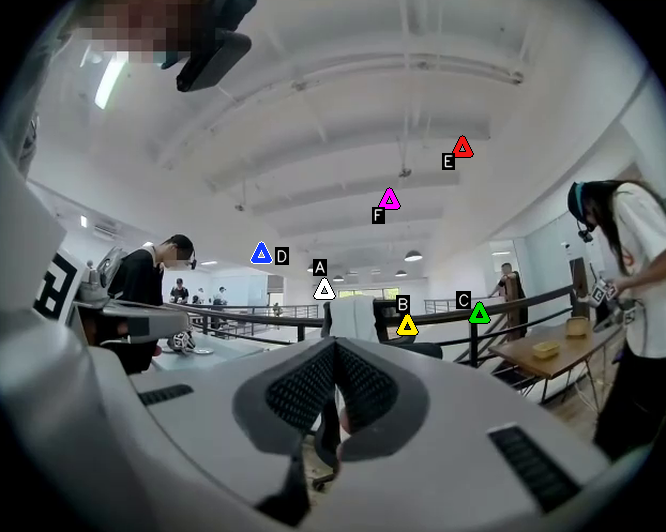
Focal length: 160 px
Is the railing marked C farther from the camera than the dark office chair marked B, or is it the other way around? The railing.
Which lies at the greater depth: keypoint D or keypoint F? Keypoint D.
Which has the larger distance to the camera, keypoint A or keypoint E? Keypoint A.
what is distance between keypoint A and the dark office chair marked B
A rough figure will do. Roughly 24 ft.
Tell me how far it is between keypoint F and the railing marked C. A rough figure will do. Roughly 12 ft.
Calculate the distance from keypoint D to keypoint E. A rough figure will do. Roughly 20 ft.
